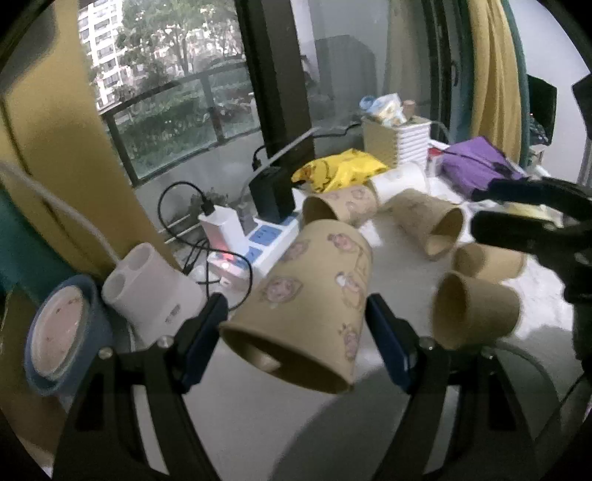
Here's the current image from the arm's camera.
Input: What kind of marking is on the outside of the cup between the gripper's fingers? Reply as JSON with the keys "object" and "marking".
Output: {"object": "cup", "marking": "small printed cartoon figures"}
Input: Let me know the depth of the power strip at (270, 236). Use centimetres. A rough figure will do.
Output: Approx. 29 cm.
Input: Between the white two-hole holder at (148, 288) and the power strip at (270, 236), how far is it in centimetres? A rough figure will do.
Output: Approx. 16 cm.
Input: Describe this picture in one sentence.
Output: A black gripper holds a tan paper cup above a cluttered white table by a window, with more cups, a plugged-in power strip and other small items around it.
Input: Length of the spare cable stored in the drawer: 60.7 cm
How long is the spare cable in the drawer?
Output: 60.7 cm
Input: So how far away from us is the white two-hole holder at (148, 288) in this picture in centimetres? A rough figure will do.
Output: Approx. 21 cm.
